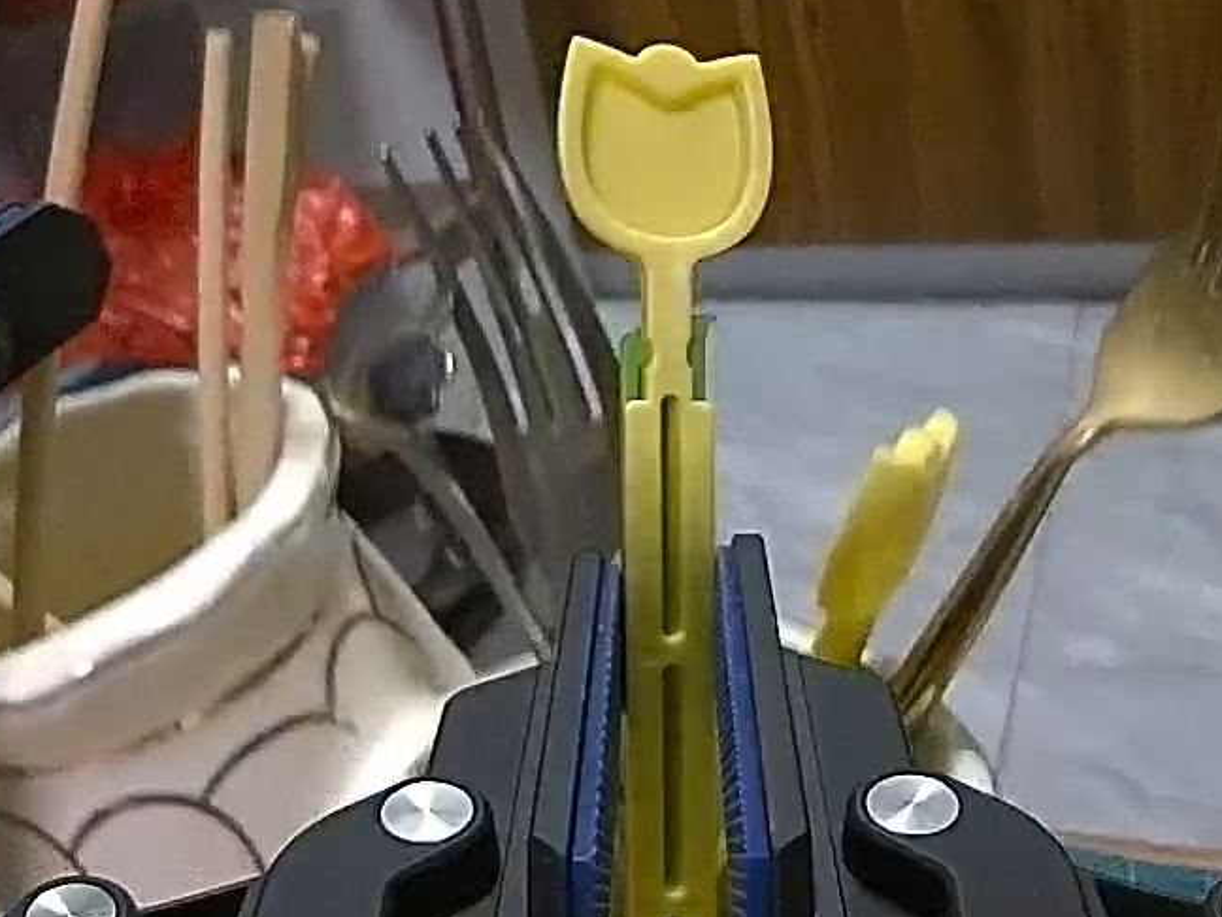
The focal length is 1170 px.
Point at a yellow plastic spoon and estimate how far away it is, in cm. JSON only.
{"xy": [666, 140], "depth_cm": 13.1}
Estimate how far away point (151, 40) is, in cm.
85.7
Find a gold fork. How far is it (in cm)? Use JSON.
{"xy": [1211, 319], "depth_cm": 11.8}
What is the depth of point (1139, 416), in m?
0.117
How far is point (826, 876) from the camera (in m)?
0.075
